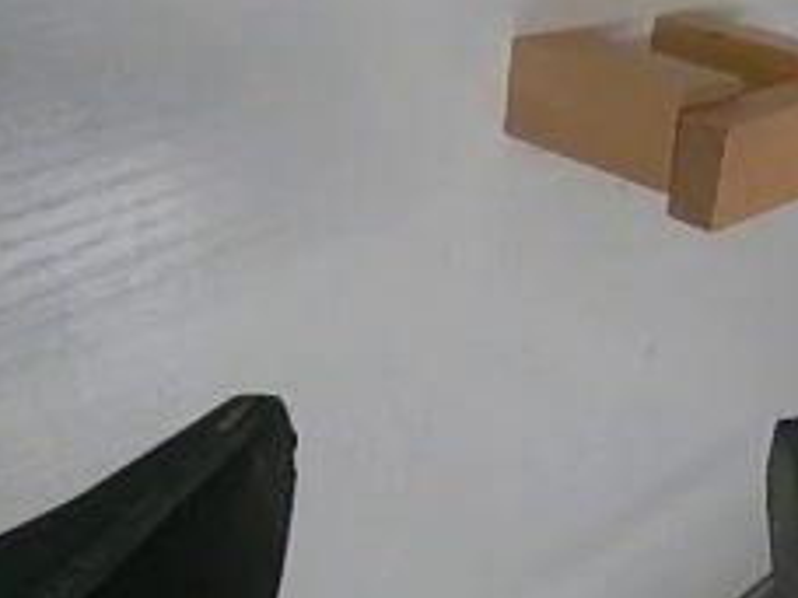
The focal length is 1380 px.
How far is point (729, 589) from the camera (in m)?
0.522
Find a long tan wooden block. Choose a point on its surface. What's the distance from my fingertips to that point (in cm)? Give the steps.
Where the fingertips would meet: at (521, 435), depth: about 14.9 cm
Long tan wooden block: at (761, 148), depth: about 30.6 cm
Ahead = object depth - fingertip depth = 30.6 - 14.9 = 15.7 cm
Right of the fingertips: about 4.7 cm
Down from the fingertips: about -4.6 cm
Total distance = sqrt(ahead^2 + right^2 + down^2) = sqrt(15.7^2 + 4.7^2 + (-4.6)^2) = 17.0 cm
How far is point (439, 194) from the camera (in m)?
0.323
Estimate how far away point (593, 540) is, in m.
0.429
